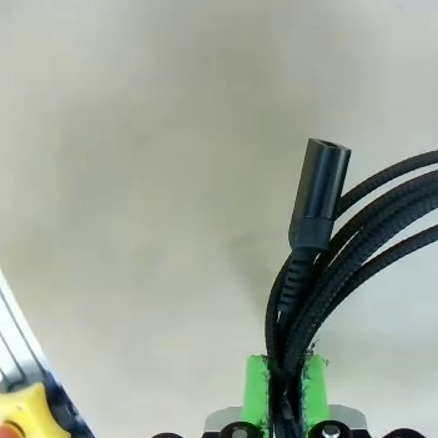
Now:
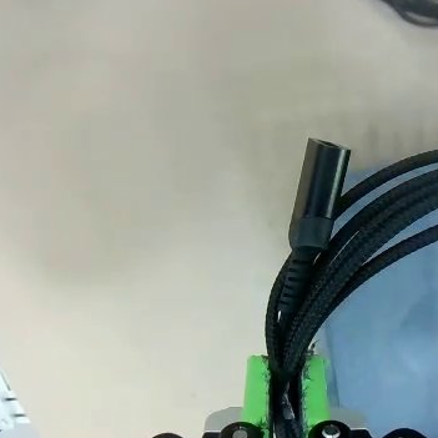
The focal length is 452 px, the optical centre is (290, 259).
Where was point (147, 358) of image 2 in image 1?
out of view
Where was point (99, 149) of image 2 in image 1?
out of view
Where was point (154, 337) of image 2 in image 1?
out of view
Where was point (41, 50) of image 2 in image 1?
hidden
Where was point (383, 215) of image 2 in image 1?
on the gripper
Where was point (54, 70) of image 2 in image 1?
hidden
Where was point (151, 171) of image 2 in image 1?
out of view
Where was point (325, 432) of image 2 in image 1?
on the gripper
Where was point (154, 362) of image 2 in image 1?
out of view
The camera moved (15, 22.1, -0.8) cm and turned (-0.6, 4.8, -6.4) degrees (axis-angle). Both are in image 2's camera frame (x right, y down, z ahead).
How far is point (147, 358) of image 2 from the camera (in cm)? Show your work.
In image 1: out of view, so can't triangulate
Depth ≈ 35.1 cm
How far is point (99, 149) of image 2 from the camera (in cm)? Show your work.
In image 1: out of view, so can't triangulate
Depth ≈ 29.2 cm
